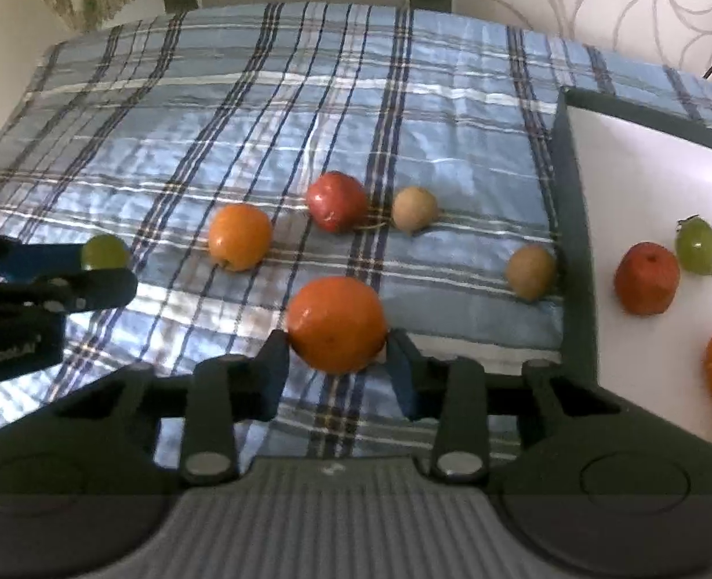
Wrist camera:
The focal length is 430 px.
**Question:** Which is closer to where the photo was taken from, the box at <575, 226> or the brown kiwi-like fruit at <414, 209>?
**Answer:** the box

**Question:** Which of these two is further from the camera: the red fruit at <337, 201>, the large orange at <337, 325>?
**Answer:** the red fruit

**Question:** What's the difference between how far the spot at <224, 48> is and how far the spot at <326, 355> is from the camera?
**Answer:** approximately 20.8 centimetres

**Question:** How far away from the viewer does the spot at <260, 442> sit?
**Answer:** approximately 15.7 centimetres

**Question:** Depth check: is the spot at <76, 400> in front of the spot at <554, 227> from the camera's point of view? Answer yes or no.
**Answer:** yes

**Question:** Give me the range from the camera to the spot at <155, 171>.
**Answer:** approximately 26.1 centimetres

